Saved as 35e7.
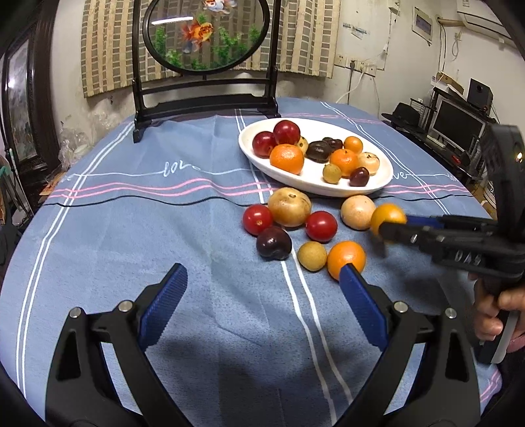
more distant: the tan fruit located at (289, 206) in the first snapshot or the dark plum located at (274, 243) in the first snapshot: the tan fruit
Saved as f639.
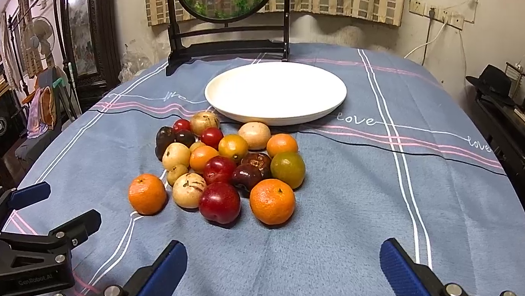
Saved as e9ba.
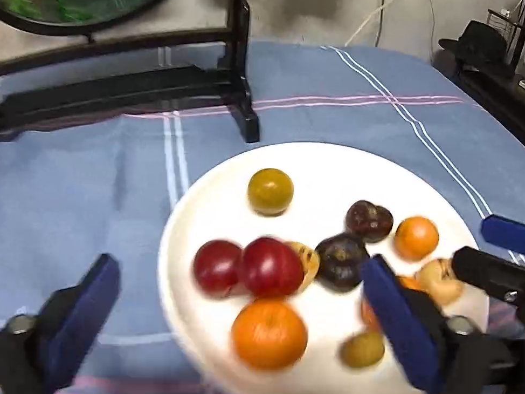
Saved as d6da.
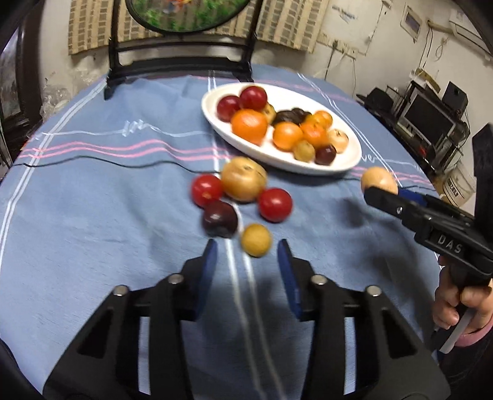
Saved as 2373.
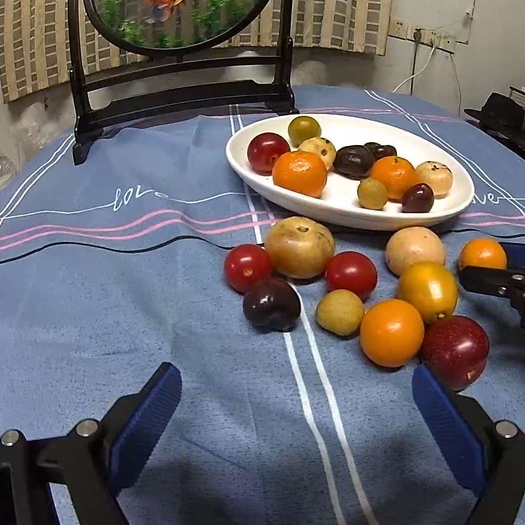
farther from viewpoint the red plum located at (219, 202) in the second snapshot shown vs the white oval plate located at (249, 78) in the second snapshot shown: the white oval plate
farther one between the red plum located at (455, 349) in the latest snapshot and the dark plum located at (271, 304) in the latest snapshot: the dark plum
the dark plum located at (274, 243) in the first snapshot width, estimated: 3.2 cm
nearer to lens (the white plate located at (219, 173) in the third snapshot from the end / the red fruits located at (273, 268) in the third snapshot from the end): the red fruits
